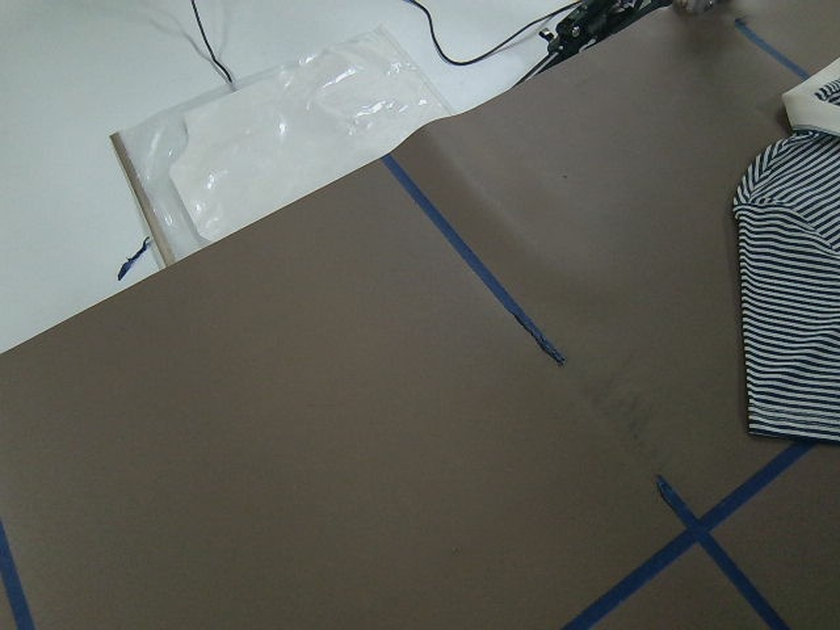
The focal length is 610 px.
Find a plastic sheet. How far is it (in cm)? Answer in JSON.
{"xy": [219, 160], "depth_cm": 70.4}
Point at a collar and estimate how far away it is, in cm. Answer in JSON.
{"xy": [809, 104], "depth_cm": 56.5}
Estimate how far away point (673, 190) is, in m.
0.542
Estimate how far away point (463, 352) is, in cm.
47.6
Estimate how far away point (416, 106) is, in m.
0.738
